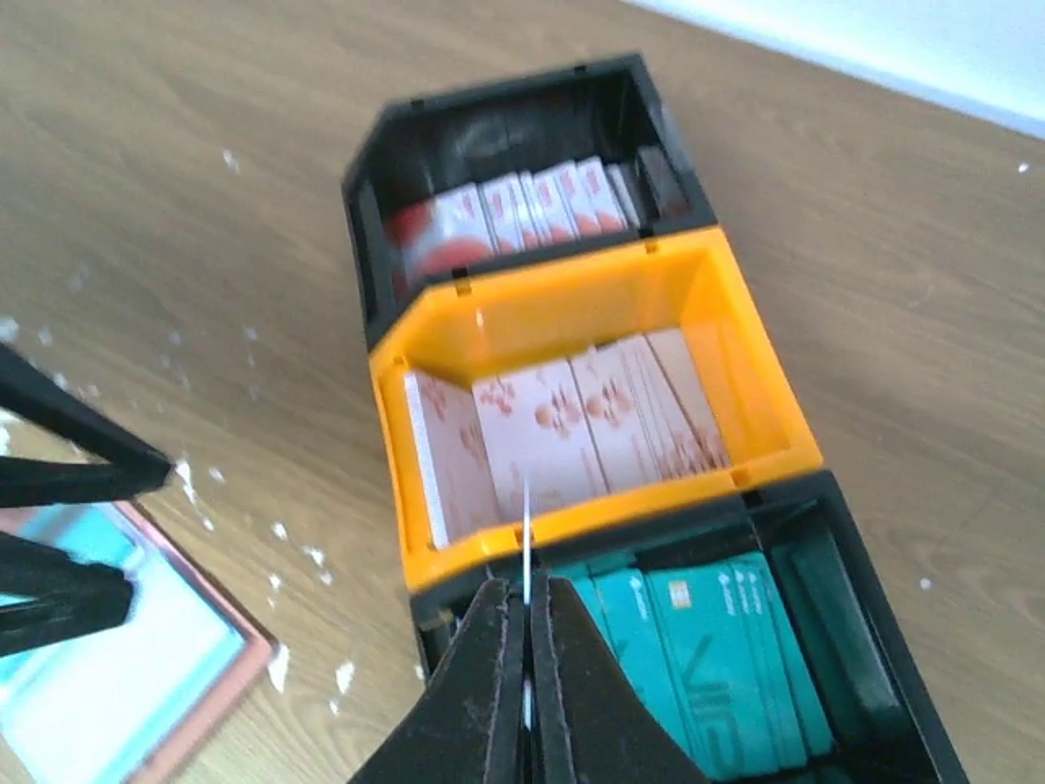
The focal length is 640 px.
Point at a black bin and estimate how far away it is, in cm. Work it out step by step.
Pixel: (433, 146)
Edges: (352, 236), (671, 120)
Size in pixels = √((671 - 352)² + (236 - 120)²) = 339 px
Actual size ≈ 17.9 cm
Distance from the camera = focal length × actual size / size in pixels = 640 × 17.9 / 339 = 33.8 cm
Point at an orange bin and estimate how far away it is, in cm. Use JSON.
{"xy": [469, 330], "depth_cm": 30.6}
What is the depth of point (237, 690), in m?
0.299
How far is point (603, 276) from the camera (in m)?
0.292
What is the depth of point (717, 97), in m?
0.429
